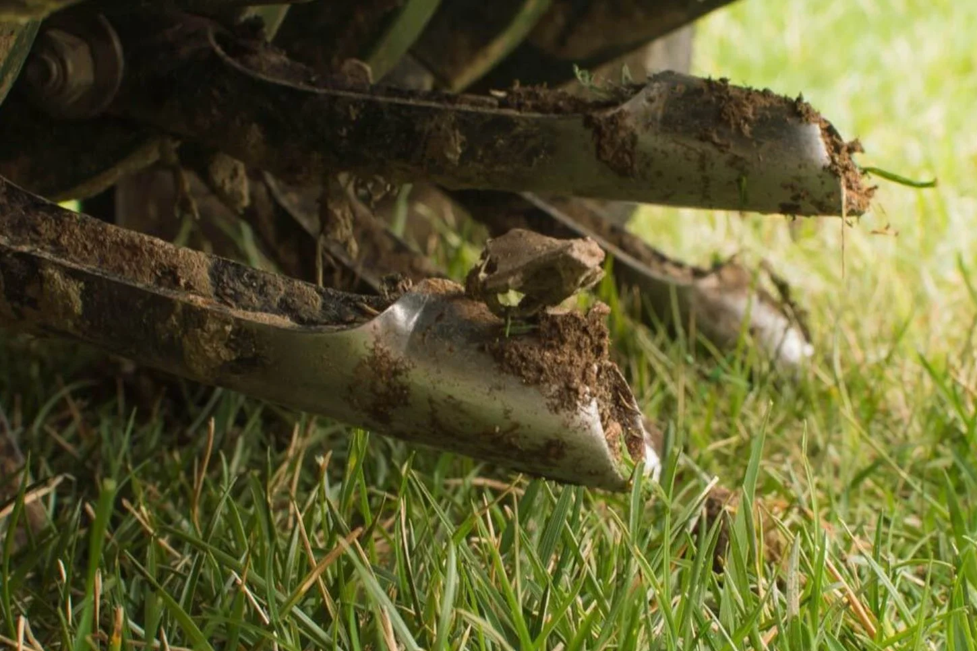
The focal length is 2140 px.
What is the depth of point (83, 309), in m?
0.28
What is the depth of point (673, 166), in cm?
32.1
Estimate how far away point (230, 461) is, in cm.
38.1
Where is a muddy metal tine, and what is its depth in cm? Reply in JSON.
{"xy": [492, 130], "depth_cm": 32.6}
